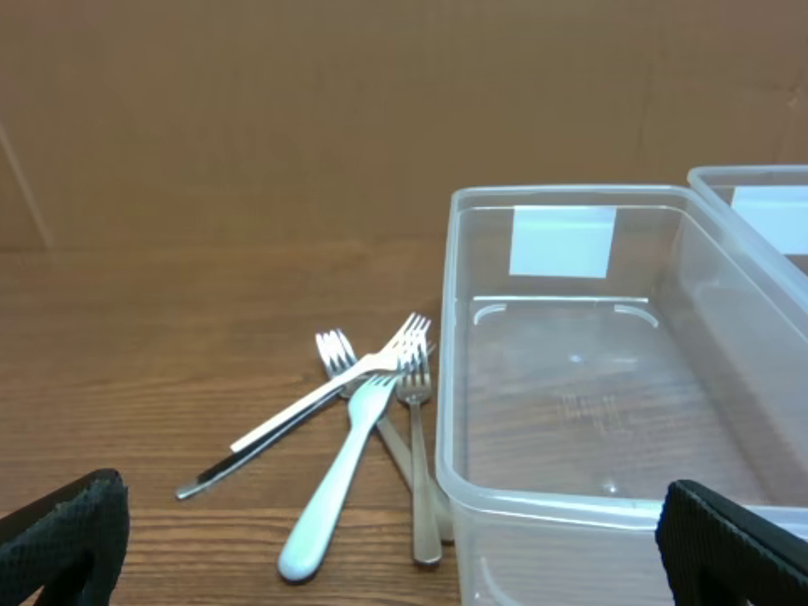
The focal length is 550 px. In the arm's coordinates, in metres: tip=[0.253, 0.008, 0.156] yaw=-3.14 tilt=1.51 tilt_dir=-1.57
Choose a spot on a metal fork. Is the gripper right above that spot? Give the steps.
Metal fork: at (416, 386)
Spot straight below the gripper: below the picture
Offset right in the picture ≈ 0.006 m
Offset up in the picture ≈ 0.239 m
Picture right, in the arm's axes = (cos(yaw), sin(yaw)) = (cos(-3.14), sin(-3.14)) = (-1.000, -0.002)
Picture up, in the arm's axes = (-sin(yaw), cos(yaw)) = (0.002, -1.000)
Move = offset right × picture right + offset up × picture up = 0.006 × (-1.000, -0.002) + 0.239 × (0.002, -1.000) = (-0.006, -0.239) m
Goal = tip + move = (0.253, 0.008) + (-0.006, -0.239) = (0.247, -0.231) m
Length of the move = √((-0.006)² + (-0.239)²) = 0.239 m
Lined up (within 0.02 m)? 0.239 ≥ 0.02, so no
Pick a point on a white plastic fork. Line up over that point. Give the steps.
White plastic fork: at (382, 361)
Spot straight below the gripper: below the picture
Offset right in the picture ≈ -0.018 m
Offset up in the picture ≈ 0.265 m
Picture right, in the arm's axes = (cos(yaw), sin(yaw)) = (cos(-3.14), sin(-3.14)) = (-1.000, -0.002)
Picture up, in the arm's axes = (-sin(yaw), cos(yaw)) = (0.002, -1.000)
Move = offset right × picture right + offset up × picture up = -0.018 × (-1.000, -0.002) + 0.265 × (0.002, -1.000) = (0.019, -0.265) m
Goal = tip + move = (0.253, 0.008) + (0.019, -0.265) = (0.272, -0.257) m
Length of the move = √(0.019² + (-0.265)²) = 0.266 m
Lined up already (within 0.02 m)? 0.266 ≥ 0.02, so no
